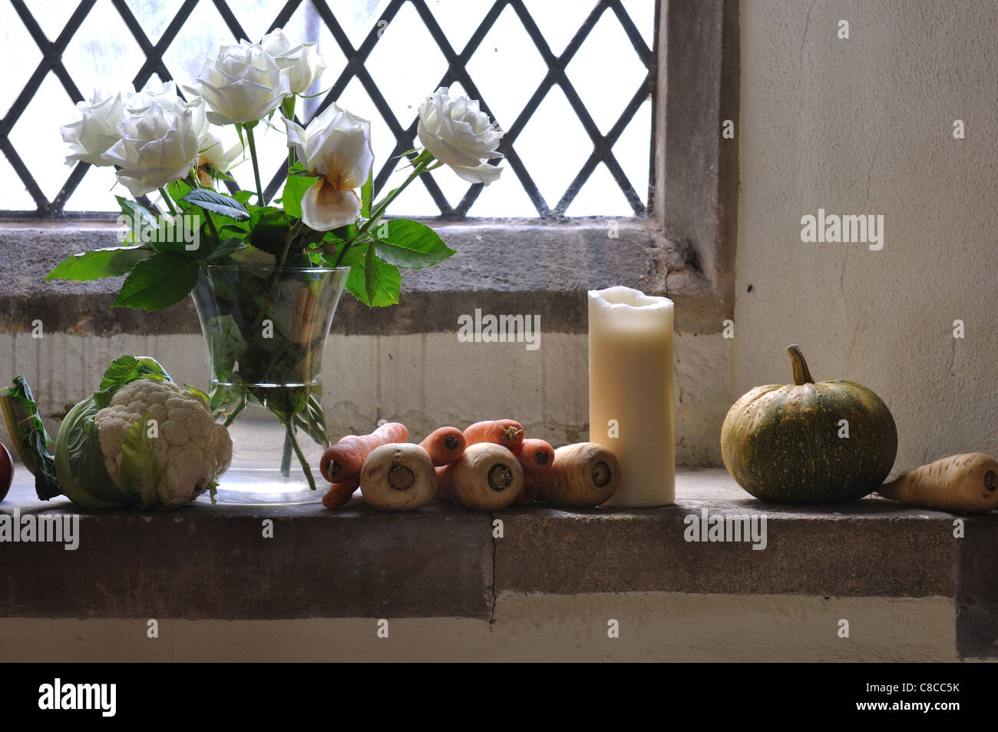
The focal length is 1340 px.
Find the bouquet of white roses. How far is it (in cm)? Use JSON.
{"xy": [242, 216], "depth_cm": 115.0}
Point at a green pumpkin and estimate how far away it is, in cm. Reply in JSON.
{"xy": [808, 439], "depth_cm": 117.6}
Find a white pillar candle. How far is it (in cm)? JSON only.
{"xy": [632, 392], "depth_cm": 119.0}
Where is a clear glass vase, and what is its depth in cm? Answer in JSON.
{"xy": [269, 375], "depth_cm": 116.4}
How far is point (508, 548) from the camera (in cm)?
115.5
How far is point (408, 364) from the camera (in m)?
1.479
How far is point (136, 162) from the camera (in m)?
1.083
